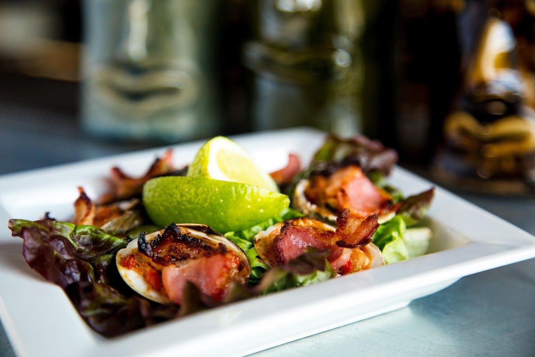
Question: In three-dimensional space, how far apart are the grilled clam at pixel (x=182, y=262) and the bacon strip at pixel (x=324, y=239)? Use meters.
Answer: roughly 0.060 m

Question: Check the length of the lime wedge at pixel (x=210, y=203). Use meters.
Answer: roughly 0.061 m

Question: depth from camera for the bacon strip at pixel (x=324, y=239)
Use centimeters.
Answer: roughly 35.0 cm

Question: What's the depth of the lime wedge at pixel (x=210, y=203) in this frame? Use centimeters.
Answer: roughly 36.2 cm

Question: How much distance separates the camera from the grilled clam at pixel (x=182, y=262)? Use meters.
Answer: roughly 0.327 m

